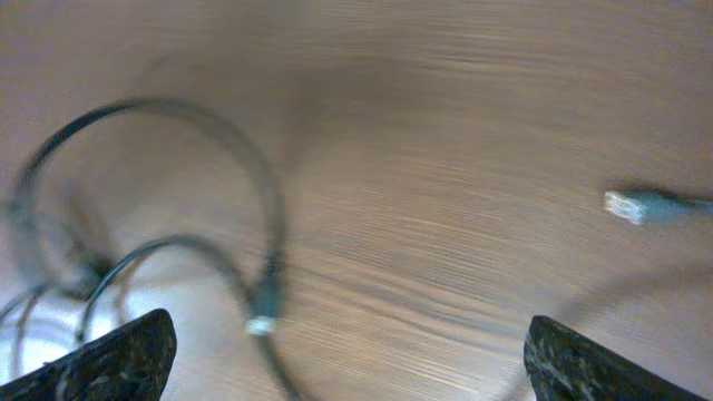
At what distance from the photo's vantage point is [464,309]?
0.752 feet

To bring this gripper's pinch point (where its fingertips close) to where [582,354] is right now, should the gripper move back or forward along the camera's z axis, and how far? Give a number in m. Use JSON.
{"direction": "back", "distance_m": 0.022}

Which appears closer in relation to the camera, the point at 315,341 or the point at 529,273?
the point at 529,273

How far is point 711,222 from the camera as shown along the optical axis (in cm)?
20.6

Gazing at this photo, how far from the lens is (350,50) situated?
27.2 centimetres

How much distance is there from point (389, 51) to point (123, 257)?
267 millimetres

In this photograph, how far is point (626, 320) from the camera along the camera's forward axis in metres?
0.208

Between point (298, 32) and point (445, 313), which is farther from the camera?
point (298, 32)

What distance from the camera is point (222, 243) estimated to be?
27.4 centimetres

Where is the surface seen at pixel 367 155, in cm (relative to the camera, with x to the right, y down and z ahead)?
(1.0, -3.1, 25.8)

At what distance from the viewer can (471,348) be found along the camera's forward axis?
22.5 cm

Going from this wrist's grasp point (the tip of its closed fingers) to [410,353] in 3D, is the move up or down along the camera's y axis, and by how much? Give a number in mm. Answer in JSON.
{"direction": "down", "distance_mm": 65}

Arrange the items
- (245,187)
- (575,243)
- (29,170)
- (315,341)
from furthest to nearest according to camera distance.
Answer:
(29,170) > (245,187) > (315,341) > (575,243)

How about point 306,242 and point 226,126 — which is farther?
point 226,126

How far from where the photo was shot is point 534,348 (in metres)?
0.091

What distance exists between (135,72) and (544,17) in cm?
33.0

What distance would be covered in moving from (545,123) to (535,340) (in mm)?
183

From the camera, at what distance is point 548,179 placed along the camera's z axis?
228 millimetres

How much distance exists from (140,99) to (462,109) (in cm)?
26.8

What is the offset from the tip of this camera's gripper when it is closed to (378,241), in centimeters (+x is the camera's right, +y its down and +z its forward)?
(1.7, -0.6, 15.3)

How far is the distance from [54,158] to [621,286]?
0.452 m

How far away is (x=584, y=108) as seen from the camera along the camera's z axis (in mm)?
229

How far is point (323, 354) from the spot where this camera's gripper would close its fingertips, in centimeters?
16.8

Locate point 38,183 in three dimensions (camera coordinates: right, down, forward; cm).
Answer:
(-28.5, -1.5, 32.4)

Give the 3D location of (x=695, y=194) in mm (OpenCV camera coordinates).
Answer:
(200, -3, 209)

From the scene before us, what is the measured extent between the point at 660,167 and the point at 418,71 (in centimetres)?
16.1

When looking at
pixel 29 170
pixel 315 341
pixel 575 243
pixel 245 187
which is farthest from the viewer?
pixel 29 170
